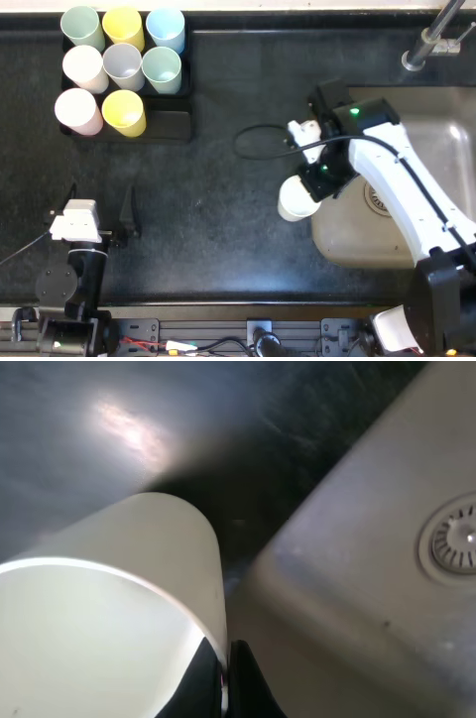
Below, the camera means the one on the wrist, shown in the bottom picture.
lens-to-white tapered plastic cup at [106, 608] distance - 12.1 cm.
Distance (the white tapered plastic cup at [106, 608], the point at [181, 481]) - 7.0 cm.
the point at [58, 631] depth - 10.2 cm.
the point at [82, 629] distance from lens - 11.0 cm.
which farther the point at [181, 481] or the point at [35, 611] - The point at [181, 481].
